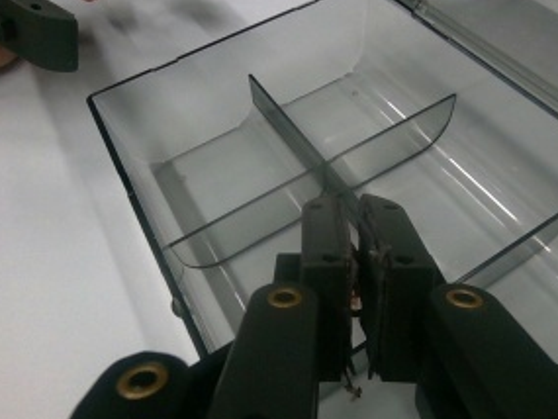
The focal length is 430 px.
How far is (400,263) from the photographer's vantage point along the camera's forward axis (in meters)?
0.076

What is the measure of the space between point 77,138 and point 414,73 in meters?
0.159

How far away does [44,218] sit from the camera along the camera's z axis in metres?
0.187

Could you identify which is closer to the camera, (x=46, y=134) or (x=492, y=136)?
(x=492, y=136)

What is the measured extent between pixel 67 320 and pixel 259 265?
0.072 metres

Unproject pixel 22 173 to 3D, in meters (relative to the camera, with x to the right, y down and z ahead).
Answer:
(-0.118, -0.017, 0.204)

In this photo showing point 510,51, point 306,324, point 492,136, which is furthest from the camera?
point 510,51

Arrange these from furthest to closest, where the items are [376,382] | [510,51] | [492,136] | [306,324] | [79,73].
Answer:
[79,73] → [510,51] → [492,136] → [376,382] → [306,324]

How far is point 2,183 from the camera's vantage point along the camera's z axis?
20.2 centimetres

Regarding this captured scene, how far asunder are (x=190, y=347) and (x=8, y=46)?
121 mm

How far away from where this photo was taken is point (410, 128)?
157mm

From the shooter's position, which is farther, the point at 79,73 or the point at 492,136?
the point at 79,73

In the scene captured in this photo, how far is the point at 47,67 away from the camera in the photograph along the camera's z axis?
155 mm

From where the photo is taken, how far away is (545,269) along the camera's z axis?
0.139 metres

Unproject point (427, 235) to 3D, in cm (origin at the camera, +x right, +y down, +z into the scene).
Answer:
(5.5, 1.0, 15.3)

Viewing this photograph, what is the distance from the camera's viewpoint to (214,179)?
7.18 inches

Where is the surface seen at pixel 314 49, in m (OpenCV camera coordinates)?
(0.016, -0.069, 0.185)

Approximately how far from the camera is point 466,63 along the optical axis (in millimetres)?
143

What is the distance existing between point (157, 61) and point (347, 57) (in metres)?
0.106

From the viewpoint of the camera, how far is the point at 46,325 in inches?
6.23

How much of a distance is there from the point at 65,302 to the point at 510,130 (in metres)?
0.171

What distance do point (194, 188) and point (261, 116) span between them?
46 millimetres

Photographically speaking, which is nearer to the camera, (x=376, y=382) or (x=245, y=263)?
(x=376, y=382)
